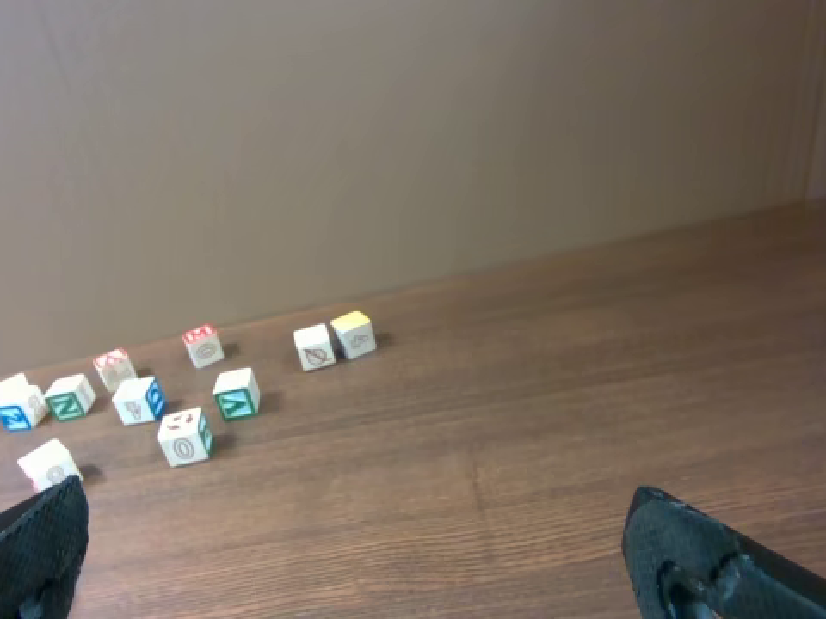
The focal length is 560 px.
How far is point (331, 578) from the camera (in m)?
0.306
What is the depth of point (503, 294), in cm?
56.7
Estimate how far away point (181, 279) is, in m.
0.620
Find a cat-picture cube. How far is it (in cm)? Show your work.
Location: (236, 394)
Endpoints: (232, 372), (241, 417)
Apparent size = sqrt((241 - 232)^2 + (417 - 372)^2) = 46 px
True size ≈ 3.9 cm
Depth = focal length * true size / apparent size = 560 * 3.9 / 46 = 47.5 cm
